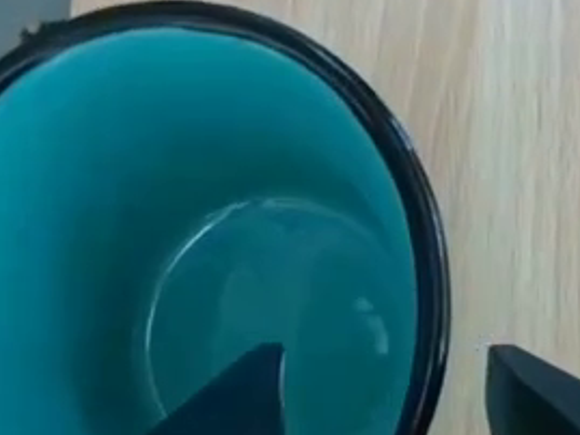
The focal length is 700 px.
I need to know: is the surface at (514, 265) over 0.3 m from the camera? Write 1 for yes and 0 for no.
0
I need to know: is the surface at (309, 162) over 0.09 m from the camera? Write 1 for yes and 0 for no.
1
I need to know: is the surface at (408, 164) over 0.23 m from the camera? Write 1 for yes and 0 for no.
0
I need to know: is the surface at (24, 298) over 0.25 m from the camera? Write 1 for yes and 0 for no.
0
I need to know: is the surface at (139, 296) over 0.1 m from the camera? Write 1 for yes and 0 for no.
1
